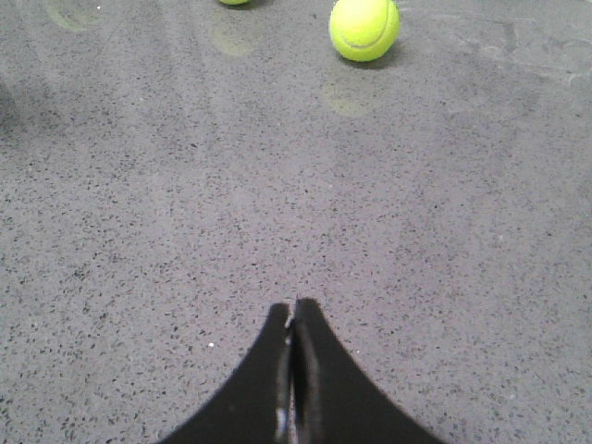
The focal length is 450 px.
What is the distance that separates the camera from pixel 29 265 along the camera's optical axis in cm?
27.8

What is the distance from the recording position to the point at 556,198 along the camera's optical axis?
345mm

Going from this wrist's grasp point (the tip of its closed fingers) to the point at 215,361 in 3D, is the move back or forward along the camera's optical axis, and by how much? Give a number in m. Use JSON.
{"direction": "forward", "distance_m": 0.128}

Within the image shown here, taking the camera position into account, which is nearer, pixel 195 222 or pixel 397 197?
pixel 195 222

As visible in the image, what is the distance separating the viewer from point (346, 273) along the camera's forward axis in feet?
0.943

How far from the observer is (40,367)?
0.237m

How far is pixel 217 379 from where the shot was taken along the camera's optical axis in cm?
23.8

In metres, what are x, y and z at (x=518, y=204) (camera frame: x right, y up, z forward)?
(0.166, 0.005, 0.338)

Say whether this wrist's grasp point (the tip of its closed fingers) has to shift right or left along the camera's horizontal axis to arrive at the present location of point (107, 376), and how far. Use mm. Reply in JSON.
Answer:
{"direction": "left", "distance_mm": 98}

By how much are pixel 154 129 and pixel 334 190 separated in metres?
0.156

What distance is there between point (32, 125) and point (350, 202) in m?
0.259

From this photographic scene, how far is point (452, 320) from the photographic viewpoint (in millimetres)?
269

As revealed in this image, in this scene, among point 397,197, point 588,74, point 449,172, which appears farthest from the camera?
point 588,74

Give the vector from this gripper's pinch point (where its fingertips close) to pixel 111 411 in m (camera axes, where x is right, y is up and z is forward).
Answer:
(-0.092, -0.066, 0.108)

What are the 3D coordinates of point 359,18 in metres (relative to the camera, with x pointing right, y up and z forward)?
(0.061, 0.179, 0.424)

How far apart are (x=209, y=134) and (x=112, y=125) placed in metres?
0.079

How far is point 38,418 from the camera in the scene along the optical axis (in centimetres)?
22.1

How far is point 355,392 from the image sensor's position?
74mm

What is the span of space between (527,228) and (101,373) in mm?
286

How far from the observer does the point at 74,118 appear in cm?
37.6

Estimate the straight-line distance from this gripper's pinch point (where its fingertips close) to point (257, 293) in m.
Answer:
0.160

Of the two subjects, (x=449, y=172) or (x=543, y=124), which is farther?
(x=543, y=124)

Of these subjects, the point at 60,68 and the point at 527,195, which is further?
the point at 60,68

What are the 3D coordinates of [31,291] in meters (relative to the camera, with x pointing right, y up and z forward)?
(-0.151, -0.047, 0.267)

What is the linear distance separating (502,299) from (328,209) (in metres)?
0.124

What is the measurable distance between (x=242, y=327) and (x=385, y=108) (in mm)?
247

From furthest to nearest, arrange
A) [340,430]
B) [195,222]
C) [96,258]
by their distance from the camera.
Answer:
[195,222] → [96,258] → [340,430]
